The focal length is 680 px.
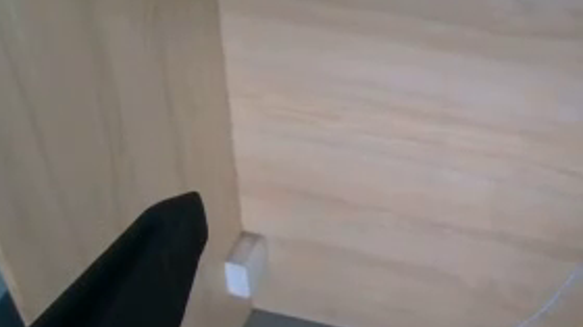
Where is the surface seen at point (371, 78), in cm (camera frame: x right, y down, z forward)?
(11.5, -11.7, 97.7)

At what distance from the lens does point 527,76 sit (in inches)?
35.27

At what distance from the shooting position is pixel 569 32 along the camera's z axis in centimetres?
84.5

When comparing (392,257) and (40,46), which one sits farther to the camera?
(392,257)

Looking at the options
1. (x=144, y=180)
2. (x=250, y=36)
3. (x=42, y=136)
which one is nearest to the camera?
(x=42, y=136)

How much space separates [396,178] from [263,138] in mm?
212

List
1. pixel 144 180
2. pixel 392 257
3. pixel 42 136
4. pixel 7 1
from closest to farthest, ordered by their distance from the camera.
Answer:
pixel 7 1
pixel 42 136
pixel 144 180
pixel 392 257

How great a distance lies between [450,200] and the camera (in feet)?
3.440

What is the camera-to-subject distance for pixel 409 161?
103.3cm

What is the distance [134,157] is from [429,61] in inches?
15.50

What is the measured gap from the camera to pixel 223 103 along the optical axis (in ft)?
3.479

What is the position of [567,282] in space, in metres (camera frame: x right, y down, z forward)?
(0.448, 0.191, 1.058)

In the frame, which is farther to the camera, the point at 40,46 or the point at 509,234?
the point at 509,234

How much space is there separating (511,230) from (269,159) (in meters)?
0.394

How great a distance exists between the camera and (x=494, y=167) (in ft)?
3.251

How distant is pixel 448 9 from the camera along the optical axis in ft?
2.904

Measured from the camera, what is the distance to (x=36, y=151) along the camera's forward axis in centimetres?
72.2

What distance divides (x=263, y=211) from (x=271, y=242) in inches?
2.64

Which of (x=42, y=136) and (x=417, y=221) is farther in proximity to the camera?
(x=417, y=221)

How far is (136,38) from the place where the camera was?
0.834 meters

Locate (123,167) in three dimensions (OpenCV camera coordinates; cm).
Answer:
(-18.7, 0.8, 86.0)

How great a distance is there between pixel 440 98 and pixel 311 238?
0.360 metres

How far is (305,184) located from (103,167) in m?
0.374
